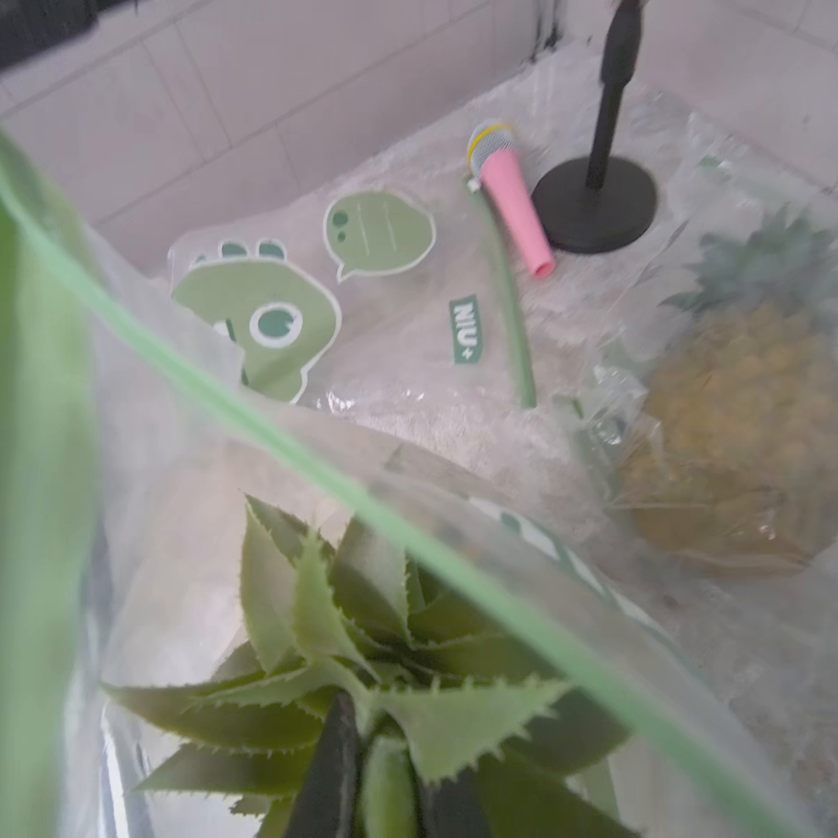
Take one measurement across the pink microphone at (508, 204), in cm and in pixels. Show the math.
Real size ≈ 16.4 cm
Edge pixels: (482, 125), (533, 275)
Size in the image = √((533 - 482)² + (275 - 125)²) = 158 px
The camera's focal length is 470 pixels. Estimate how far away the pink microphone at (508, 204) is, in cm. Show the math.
Distance from the camera = focal length × real size / size in the image = 470 × 16.4 / 158 = 48.8 cm
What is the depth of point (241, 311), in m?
0.397
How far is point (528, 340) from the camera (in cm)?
42.5
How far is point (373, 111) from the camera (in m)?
0.635
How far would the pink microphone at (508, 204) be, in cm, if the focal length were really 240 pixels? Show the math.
Distance from the camera = focal length × real size / size in the image = 240 × 16.4 / 158 = 24.9 cm
